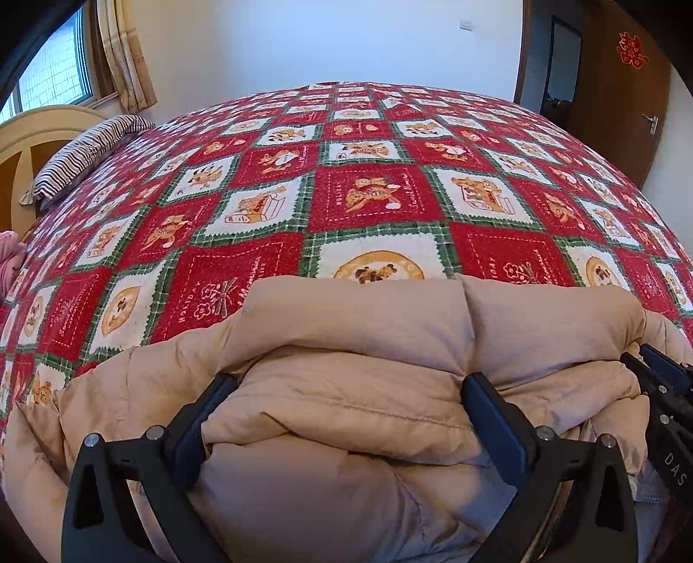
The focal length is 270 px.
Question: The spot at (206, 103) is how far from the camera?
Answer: The spot at (206, 103) sits about 1240 mm away.

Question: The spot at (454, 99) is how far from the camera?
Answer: The spot at (454, 99) sits about 554 mm away.

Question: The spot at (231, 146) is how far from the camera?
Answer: The spot at (231, 146) sits about 313 mm away.

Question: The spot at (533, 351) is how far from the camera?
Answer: The spot at (533, 351) sits about 92 mm away.

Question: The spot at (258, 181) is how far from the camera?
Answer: The spot at (258, 181) sits about 231 mm away.

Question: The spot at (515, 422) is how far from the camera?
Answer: The spot at (515, 422) sits about 65 mm away.

